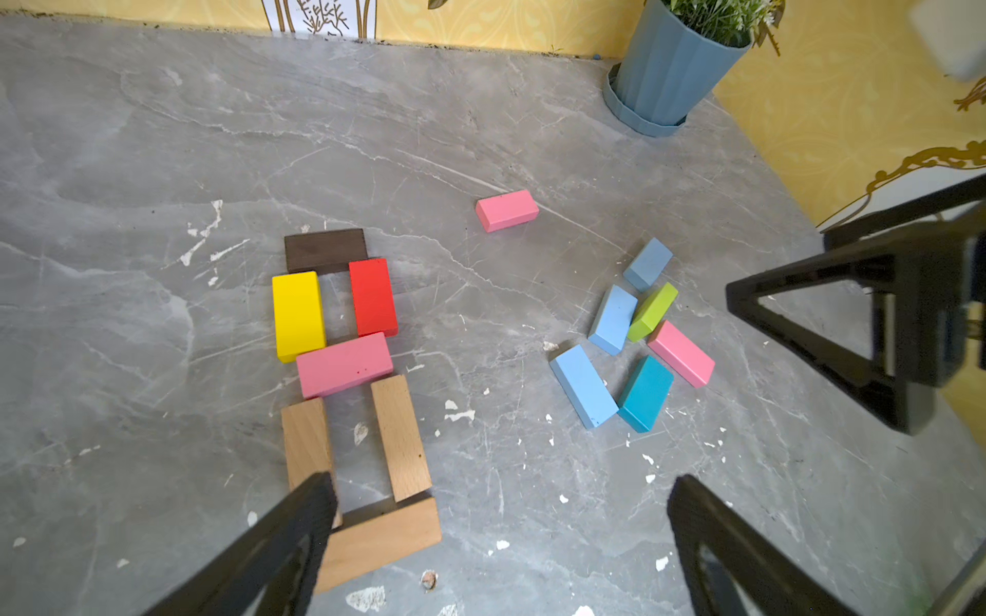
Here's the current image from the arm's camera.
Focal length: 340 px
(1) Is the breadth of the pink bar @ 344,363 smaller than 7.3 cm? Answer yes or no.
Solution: yes
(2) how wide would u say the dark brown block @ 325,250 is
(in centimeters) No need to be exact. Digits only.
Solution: 3
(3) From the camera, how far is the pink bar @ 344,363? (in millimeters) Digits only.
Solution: 243
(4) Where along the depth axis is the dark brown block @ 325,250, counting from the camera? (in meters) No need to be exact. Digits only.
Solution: 0.28
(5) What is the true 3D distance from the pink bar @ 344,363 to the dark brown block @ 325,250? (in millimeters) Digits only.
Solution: 91
